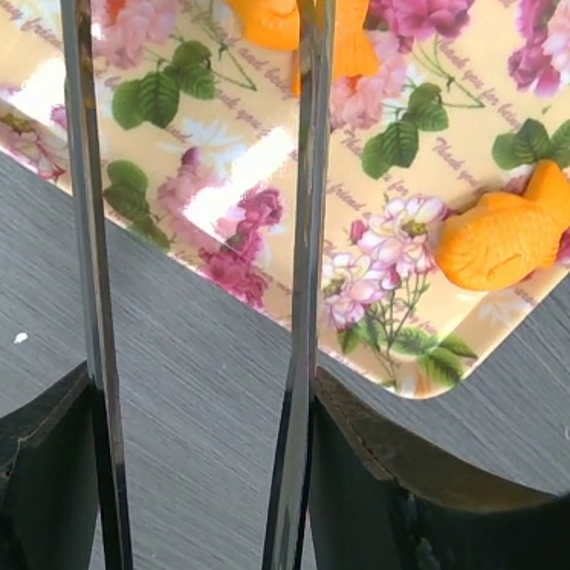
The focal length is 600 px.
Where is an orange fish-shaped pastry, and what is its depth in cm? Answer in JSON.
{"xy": [492, 245], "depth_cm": 21.9}
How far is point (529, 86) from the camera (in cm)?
21.1
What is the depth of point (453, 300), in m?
0.248
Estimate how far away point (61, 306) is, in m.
0.227
